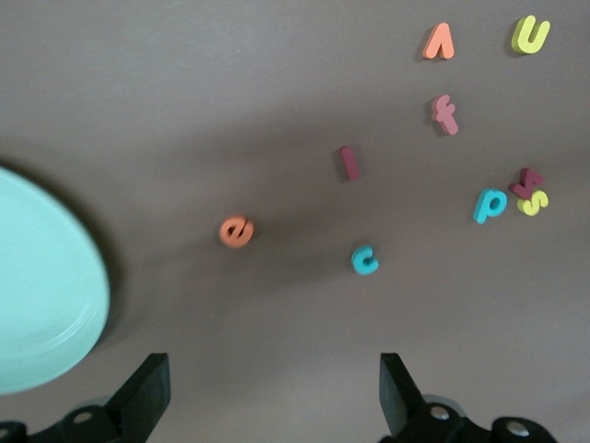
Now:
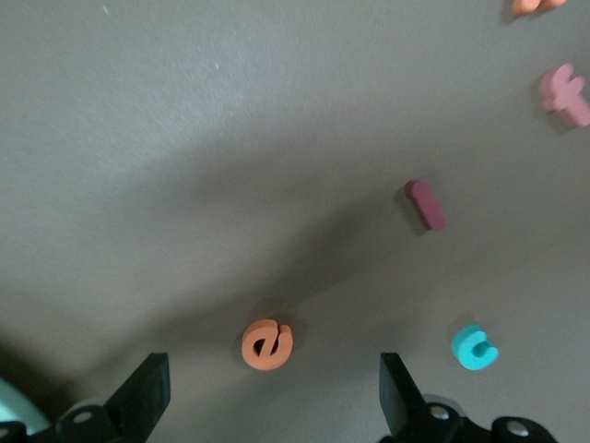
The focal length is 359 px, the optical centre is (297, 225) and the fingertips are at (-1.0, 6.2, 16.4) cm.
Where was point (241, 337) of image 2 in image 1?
[221, 222]
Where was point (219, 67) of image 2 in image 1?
[239, 52]
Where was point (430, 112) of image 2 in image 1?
[362, 106]
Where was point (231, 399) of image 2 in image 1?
[207, 262]
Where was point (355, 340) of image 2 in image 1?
[292, 240]
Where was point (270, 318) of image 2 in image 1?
[242, 215]
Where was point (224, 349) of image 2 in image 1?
[209, 228]
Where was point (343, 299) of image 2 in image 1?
[289, 212]
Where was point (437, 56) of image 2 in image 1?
[372, 73]
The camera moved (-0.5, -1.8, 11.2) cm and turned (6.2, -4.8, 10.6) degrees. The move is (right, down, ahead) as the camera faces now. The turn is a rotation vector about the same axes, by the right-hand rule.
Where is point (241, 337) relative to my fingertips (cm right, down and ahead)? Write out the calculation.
Same point in image 1: (221, 222)
Lens distortion: small
Without the rotation = (221, 222) rotated by (-6.2, 4.8, -10.6) degrees = (256, 272)
Parallax in y = 272 - 337 = -65 px
Pixels from centre = 272 - 225 = 47 px
Depth = (focal length * move down - pixels from centre * move ahead) / parallax = (359 * (-1.8) - 47 * 11.2) / (-65) = (-646.2 - 526.4) / (-65) = -1172.6 / (-65) = 18.0 cm
Right of the camera = (x - centre x) * depth / focal length = (241 - 297) * 18.0 / 359 = -2.8 cm
Down from the camera = (y - centre y) * depth / focal length = (337 - 225) * 18.0 / 359 = 5.6 cm
From the fingertips = (right, down, depth) - fingertips = (-2.8, 5.6, 18.0) - (-1.0, 6.2, 16.4) = (-1.8, -0.6, 1.6) cm
Between the fingers? no
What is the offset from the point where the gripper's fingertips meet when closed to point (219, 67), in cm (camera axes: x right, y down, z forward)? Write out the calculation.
Same point in image 1: (239, 52)
Lens distortion: small
Without the rotation = (239, 52) rotated by (-6.2, 4.8, -10.6) degrees = (246, 109)
Parallax in y = 109 - 67 = 42 px
Pixels from centre = 109 - 225 = -116 px
Depth = (focal length * move down - pixels from centre * move ahead) / parallax = (359 * (-1.8) - (-116) * 11.2) / 42 = (-646.2 - (-1299.2)) / 42 = 653 / 42 = 15.5 cm
Right of the camera = (x - centre x) * depth / focal length = (219 - 297) * 15.5 / 359 = -3.4 cm
Down from the camera = (y - centre y) * depth / focal length = (67 - 225) * 15.5 / 359 = -6.8 cm
From the fingertips = (right, down, depth) - fingertips = (-3.4, -6.8, 15.5) - (-1.0, 6.2, 16.4) = (-2.4, -13.0, -0.9) cm
Between the fingers? no
